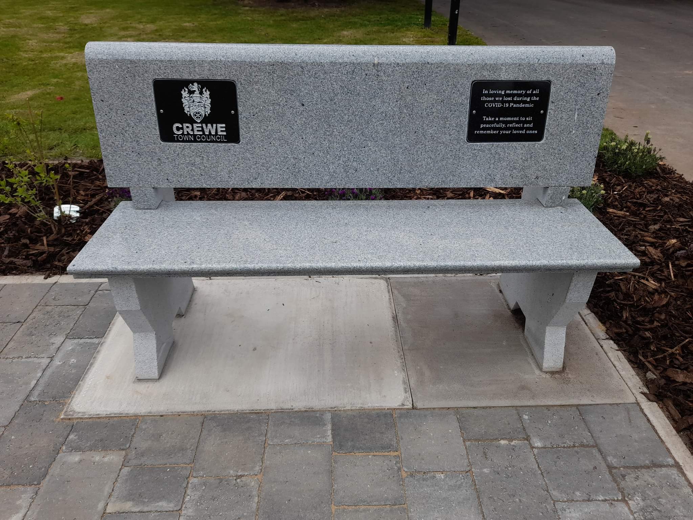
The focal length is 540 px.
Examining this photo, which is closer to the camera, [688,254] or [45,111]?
[688,254]

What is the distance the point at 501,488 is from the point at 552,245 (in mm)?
1215

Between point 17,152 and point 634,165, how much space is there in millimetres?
5969

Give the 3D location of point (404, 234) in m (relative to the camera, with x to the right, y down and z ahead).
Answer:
(0.31, -0.13, 2.90)

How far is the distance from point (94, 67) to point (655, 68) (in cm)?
963

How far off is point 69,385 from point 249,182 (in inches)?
59.4

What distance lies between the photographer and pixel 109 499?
2398mm

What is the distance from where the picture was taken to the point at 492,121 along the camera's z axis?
3.03 meters

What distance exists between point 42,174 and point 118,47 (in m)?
1.82

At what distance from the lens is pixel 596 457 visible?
8.59 ft

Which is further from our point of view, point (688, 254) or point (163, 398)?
point (688, 254)

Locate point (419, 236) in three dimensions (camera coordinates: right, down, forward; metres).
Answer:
(0.39, -0.12, 2.88)

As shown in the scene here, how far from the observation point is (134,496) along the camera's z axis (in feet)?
7.90

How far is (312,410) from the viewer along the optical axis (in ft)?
9.41

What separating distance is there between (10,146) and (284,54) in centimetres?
407

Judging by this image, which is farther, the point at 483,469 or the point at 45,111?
the point at 45,111

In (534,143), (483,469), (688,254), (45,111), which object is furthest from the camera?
(45,111)

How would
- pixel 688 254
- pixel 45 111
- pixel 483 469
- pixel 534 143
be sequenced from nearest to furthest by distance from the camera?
pixel 483 469, pixel 534 143, pixel 688 254, pixel 45 111

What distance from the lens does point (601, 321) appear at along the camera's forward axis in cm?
354

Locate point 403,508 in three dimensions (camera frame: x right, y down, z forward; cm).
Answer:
(25, 108, 237)

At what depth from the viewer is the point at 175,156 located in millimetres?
3014

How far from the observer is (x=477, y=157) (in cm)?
311

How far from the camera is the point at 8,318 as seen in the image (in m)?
3.53
